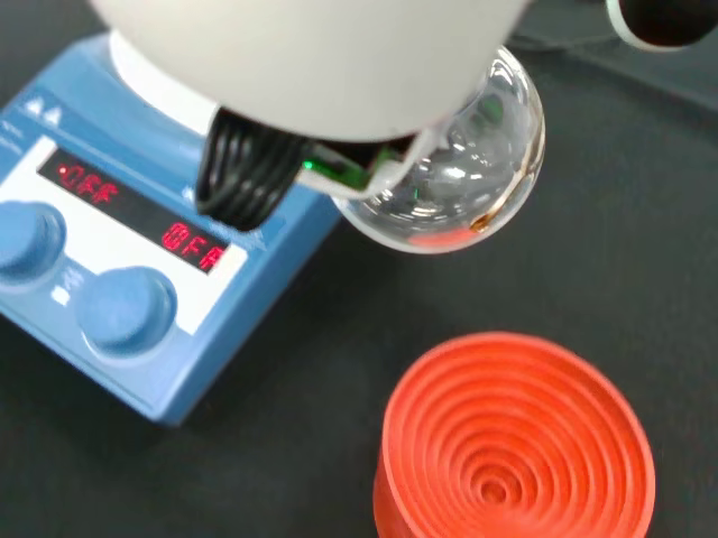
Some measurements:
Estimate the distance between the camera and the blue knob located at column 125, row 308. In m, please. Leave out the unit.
0.266
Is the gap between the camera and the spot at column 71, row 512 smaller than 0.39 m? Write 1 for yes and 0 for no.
1
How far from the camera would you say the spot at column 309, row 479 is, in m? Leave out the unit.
0.279
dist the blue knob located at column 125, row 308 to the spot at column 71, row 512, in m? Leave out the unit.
0.081
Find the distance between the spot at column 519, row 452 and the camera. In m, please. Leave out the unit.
0.273
